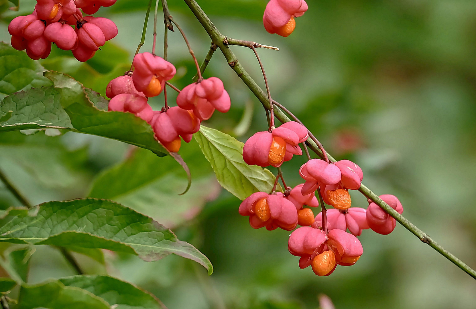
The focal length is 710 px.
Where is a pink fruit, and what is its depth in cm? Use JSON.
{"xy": [323, 245], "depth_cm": 13.6}
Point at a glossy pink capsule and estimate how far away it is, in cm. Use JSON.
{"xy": [269, 211], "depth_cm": 13.6}
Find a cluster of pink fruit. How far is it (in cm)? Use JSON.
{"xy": [291, 204], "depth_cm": 13.7}
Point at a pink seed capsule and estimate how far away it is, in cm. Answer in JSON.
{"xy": [61, 35], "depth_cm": 13.0}
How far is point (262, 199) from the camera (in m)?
0.137
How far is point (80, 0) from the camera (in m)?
0.132
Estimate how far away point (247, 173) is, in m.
0.144
